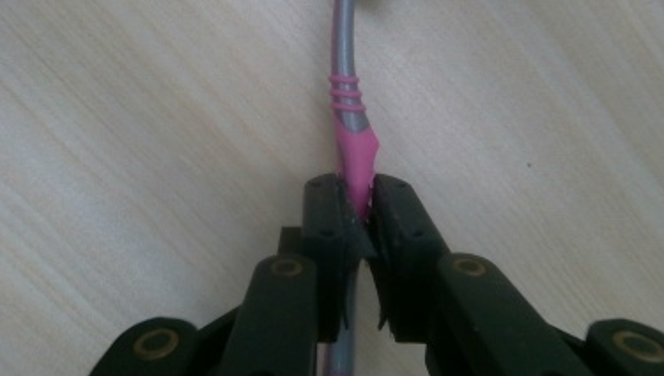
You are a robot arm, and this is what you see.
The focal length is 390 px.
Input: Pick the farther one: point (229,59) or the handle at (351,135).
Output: point (229,59)
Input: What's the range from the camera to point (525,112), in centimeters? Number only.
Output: 12.5
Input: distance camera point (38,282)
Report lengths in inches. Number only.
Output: 4.6
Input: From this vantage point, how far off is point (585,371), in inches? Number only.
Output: 1.9
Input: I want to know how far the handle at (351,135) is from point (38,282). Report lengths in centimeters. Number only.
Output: 10.8
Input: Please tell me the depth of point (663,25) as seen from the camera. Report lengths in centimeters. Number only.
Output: 12.5
